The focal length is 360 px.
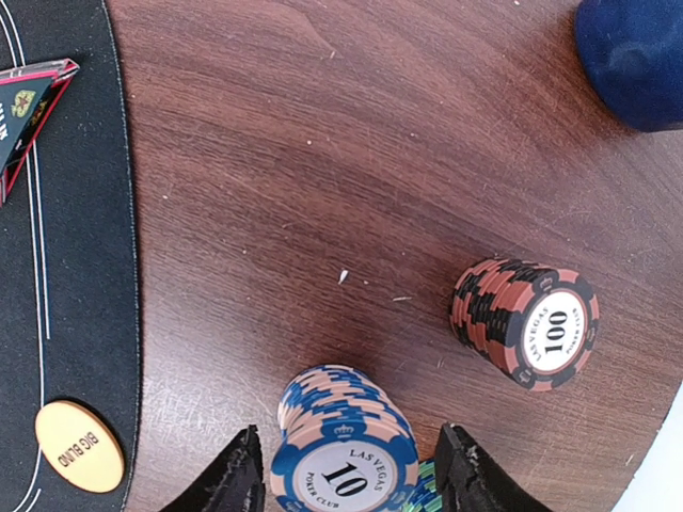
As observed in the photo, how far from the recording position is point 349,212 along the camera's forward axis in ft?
0.421

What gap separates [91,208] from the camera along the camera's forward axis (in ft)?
0.374

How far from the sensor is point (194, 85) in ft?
0.387

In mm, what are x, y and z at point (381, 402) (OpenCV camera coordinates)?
(10, 43, 98)

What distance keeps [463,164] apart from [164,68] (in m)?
0.123

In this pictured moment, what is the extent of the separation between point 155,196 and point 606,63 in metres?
0.198

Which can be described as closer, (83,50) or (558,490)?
(83,50)

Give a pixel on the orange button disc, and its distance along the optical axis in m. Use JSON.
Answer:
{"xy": [80, 446], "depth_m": 0.114}

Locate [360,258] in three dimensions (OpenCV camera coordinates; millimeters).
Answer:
(5, 2, 130)

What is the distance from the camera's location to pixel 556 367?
0.099 meters

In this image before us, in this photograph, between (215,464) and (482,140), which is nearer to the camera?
(215,464)

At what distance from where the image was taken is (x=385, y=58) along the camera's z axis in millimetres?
126

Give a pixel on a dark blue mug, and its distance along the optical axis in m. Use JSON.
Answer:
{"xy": [635, 54], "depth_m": 0.100}

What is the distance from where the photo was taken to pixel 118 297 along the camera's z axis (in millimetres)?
118

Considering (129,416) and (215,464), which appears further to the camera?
(129,416)

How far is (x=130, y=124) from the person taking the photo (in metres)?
0.116

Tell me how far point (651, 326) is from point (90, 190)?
28.3cm

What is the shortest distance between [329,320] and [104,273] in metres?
0.089

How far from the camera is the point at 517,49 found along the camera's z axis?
0.433 feet
